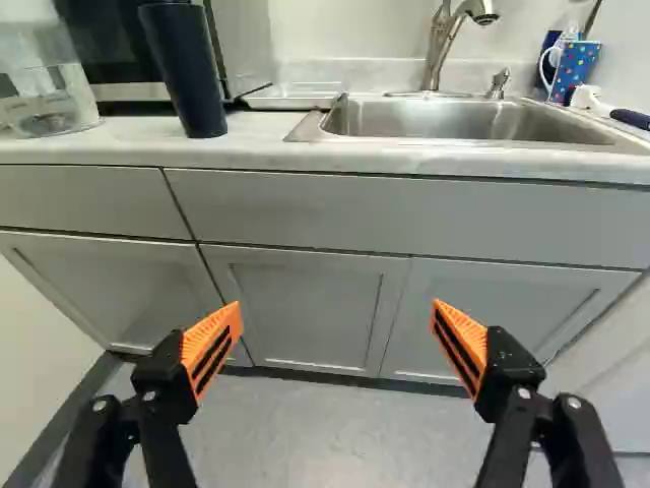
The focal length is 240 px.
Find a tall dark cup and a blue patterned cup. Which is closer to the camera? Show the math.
Tall dark cup: at (186, 70), depth ≈ 35.0 cm
Blue patterned cup: at (577, 70), depth ≈ 60.4 cm
Compare the depths: 35.0 < 60.4
Closer: tall dark cup
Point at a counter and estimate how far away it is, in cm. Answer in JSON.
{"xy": [132, 146], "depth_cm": 39.9}
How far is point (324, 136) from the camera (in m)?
0.415
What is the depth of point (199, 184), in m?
0.430
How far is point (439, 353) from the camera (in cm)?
69.8
